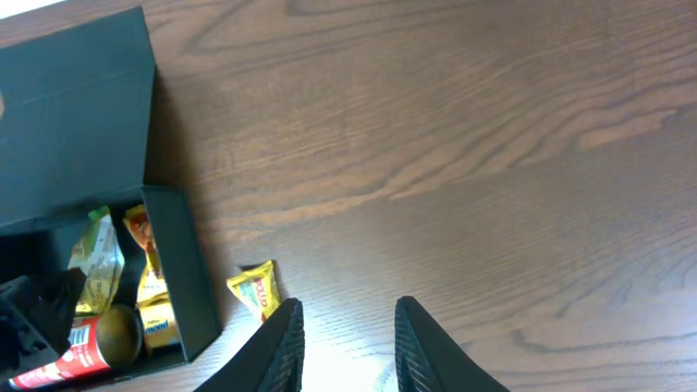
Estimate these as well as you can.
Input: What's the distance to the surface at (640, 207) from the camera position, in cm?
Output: 40.0
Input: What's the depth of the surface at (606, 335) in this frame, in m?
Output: 0.396
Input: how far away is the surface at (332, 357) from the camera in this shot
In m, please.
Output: 0.411
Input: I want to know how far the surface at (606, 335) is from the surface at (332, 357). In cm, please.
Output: 31.1
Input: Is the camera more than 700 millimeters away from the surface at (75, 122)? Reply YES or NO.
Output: NO
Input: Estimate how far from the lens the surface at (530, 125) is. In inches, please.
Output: 16.2
